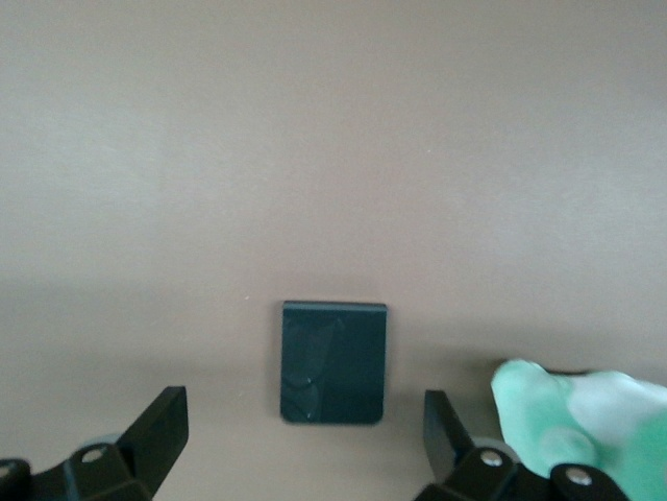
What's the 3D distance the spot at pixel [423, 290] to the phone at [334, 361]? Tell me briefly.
About 81 millimetres.

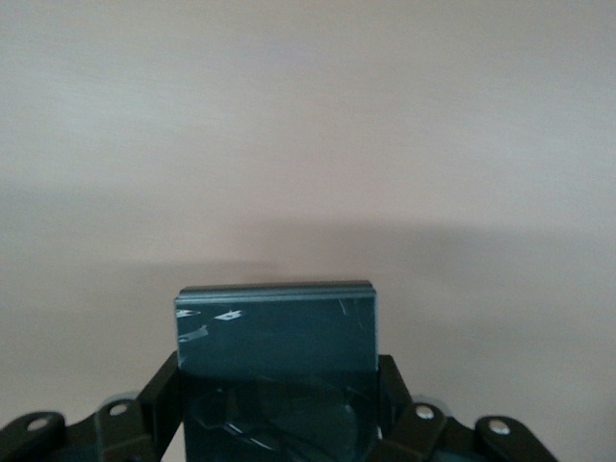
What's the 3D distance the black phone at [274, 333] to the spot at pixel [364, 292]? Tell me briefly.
About 37 millimetres.

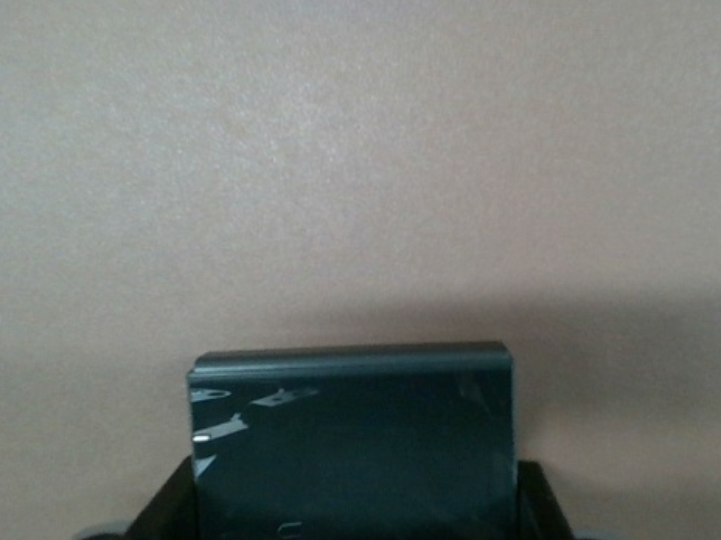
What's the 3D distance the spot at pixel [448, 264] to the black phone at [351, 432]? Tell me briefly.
About 46 millimetres.

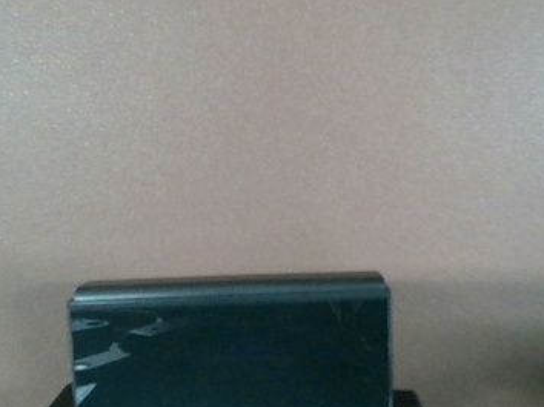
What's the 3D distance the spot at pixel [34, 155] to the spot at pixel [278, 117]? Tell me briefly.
About 69 millimetres.

